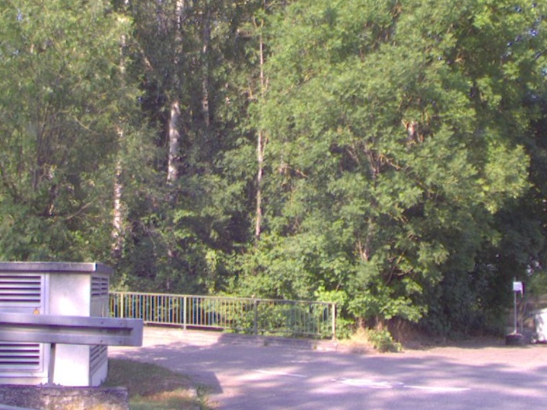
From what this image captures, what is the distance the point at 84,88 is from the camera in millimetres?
12520

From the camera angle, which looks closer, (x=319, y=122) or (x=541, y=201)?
(x=319, y=122)

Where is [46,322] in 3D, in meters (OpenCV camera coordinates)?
(-2.52, 1.25, 8.01)

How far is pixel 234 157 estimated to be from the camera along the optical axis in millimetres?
31104

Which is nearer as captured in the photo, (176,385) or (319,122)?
(176,385)

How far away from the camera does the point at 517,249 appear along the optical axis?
26541 mm

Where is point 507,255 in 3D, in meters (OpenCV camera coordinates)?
(9.17, 1.98, 30.55)

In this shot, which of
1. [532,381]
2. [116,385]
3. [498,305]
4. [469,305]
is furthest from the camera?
[498,305]

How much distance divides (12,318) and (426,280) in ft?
50.6

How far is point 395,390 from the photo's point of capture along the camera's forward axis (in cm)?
1358

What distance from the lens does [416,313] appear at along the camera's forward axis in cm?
2185

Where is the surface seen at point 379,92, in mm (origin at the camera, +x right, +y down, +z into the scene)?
(2477, -2567, 18318)

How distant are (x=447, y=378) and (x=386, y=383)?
1.82 m

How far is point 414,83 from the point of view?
61.5 feet

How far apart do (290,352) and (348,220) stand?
14.6ft

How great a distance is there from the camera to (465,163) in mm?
18918

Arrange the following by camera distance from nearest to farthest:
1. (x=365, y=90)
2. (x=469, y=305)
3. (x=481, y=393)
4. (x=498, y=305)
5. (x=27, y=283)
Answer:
(x=27, y=283) → (x=481, y=393) → (x=365, y=90) → (x=469, y=305) → (x=498, y=305)

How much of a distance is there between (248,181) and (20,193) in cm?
1867

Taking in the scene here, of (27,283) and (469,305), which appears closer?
(27,283)

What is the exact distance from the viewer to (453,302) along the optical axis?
25.4 meters

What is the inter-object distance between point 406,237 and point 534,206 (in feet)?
29.9

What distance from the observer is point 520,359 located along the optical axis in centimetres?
2053

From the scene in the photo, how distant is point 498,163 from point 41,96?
12989mm
